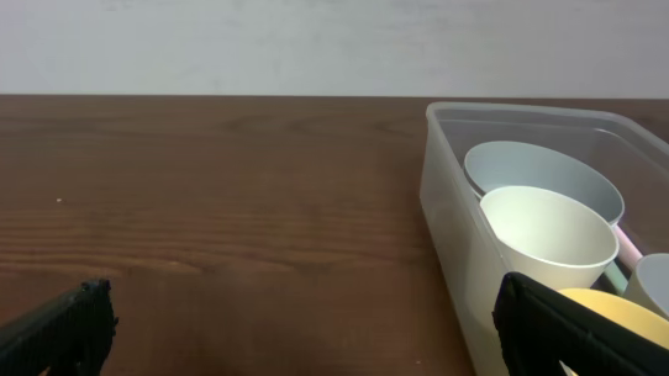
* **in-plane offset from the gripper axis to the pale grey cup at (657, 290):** 19.1 cm right / 8.4 cm down
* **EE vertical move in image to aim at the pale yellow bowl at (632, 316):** Down
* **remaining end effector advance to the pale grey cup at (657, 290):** 8.6 cm
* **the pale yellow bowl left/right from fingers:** 16.4 cm right
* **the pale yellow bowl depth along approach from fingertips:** 6.9 cm
